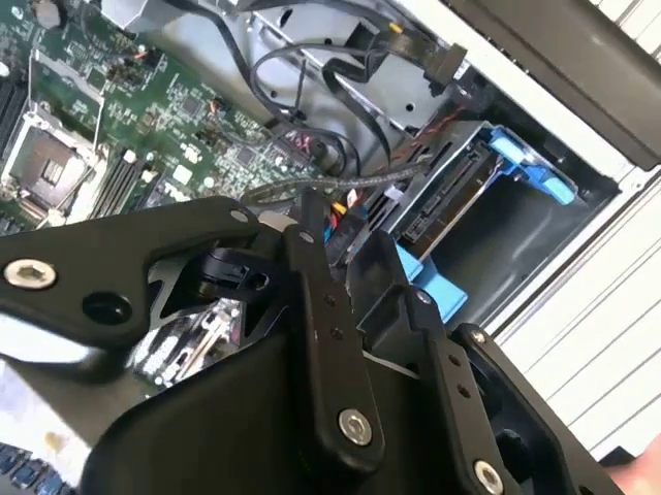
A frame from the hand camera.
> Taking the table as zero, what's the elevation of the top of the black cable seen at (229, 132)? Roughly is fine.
0.02 m
